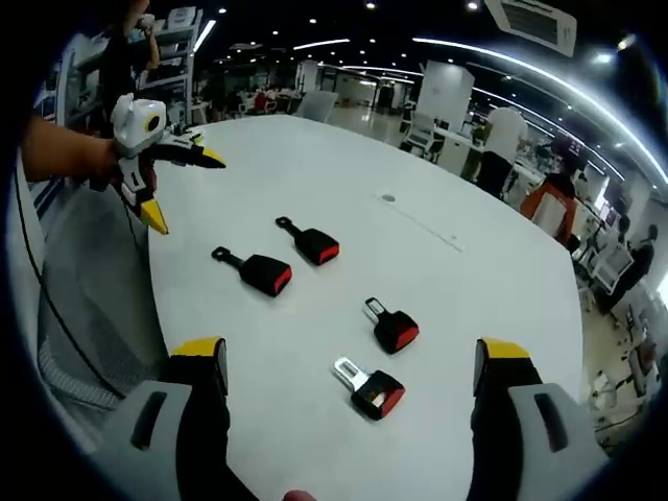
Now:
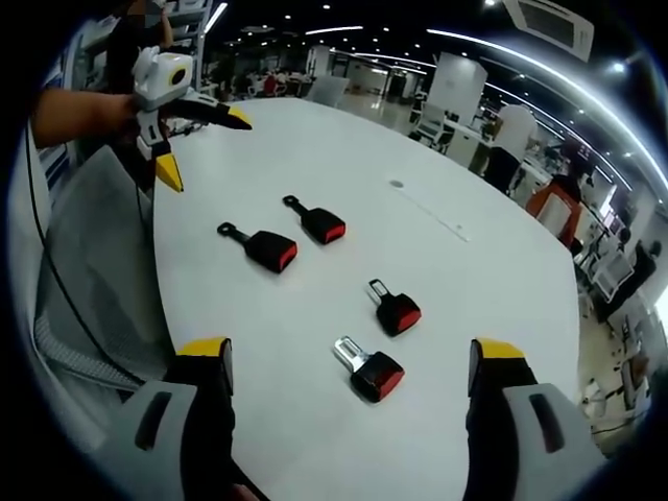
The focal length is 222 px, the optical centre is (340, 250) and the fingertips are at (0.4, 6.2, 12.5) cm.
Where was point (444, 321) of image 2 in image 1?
[442, 334]
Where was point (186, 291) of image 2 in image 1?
[183, 316]
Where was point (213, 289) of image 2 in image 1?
[209, 314]
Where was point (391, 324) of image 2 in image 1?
[390, 341]
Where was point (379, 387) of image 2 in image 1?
[380, 405]
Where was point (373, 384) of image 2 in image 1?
[373, 403]
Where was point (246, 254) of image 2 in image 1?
[241, 278]
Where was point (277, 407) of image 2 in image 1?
[278, 428]
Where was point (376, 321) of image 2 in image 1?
[374, 340]
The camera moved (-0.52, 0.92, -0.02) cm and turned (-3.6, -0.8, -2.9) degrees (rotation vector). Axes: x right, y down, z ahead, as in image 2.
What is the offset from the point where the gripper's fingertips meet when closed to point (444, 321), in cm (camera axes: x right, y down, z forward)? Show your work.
Same point in image 1: (442, 334)
Lens distortion: too large to triangulate
Depth ≈ 30.8 cm
Right of the camera ≈ 16.1 cm
Down from the camera ≈ 11.3 cm
From the fingertips = (right, down, depth) - fingertips = (16.1, 11.3, 30.8) - (0.4, 6.2, 12.5) = (15.7, 5.1, 18.3) cm
Between the fingers? no
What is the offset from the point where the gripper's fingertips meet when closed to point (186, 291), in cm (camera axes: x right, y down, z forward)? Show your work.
Same point in image 1: (183, 316)
Lens distortion: too large to triangulate
Depth ≈ 26.3 cm
Right of the camera ≈ -22.5 cm
Down from the camera ≈ 6.1 cm
From the fingertips = (right, down, depth) - fingertips = (-22.5, 6.1, 26.3) - (0.4, 6.2, 12.5) = (-22.9, -0.1, 13.8) cm
Between the fingers? no
